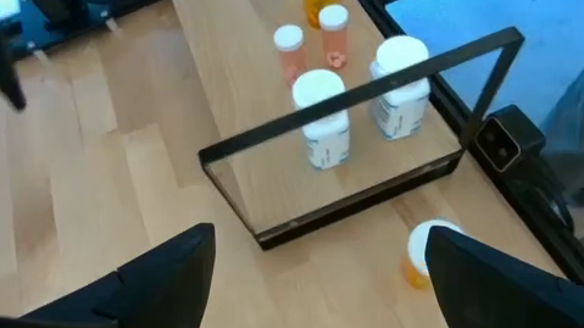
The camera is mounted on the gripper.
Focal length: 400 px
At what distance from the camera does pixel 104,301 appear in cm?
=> 6.3
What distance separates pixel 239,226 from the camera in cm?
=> 39.4
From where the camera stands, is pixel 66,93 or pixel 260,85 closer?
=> pixel 260,85
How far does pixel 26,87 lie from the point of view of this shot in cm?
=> 53.1
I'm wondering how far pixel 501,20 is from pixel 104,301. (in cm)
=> 177.8
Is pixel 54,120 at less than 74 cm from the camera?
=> Yes
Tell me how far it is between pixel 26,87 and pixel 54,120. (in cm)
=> 8.6
